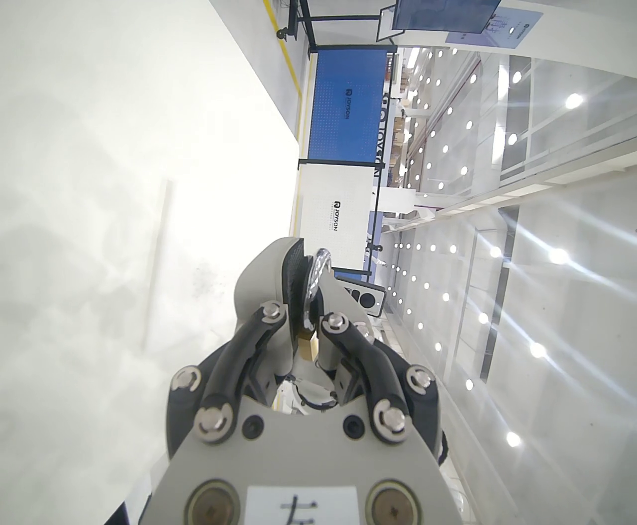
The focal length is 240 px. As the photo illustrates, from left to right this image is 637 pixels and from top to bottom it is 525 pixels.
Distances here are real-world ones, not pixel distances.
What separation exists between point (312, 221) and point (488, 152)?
4.201 meters

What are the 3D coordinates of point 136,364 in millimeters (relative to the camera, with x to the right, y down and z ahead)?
(-191, 113, 253)

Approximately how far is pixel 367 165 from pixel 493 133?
3.554m

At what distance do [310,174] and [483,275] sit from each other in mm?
4471

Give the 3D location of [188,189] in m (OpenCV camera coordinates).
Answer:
(-0.148, -0.090, 0.288)

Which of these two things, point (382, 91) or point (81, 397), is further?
point (382, 91)

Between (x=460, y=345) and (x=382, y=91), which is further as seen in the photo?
(x=460, y=345)

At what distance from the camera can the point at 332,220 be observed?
3221 mm

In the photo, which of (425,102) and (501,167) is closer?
(501,167)

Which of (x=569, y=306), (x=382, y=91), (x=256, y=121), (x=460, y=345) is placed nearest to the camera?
(x=256, y=121)

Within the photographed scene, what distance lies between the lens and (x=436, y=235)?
21.125 feet

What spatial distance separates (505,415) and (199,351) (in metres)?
6.444

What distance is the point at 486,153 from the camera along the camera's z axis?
4710mm

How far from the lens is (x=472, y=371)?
16.845 ft

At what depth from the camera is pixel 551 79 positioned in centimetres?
355.2

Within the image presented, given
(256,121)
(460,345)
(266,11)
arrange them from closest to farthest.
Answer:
(256,121)
(266,11)
(460,345)

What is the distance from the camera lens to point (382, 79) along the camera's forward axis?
2875mm

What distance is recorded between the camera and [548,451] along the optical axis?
3.590m

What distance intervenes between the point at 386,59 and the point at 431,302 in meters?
5.643

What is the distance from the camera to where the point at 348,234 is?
319.3 centimetres

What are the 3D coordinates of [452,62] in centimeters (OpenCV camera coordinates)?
(333.8, -468.6, 522.7)

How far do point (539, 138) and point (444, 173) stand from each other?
2169 mm

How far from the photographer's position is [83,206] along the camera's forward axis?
0.572ft
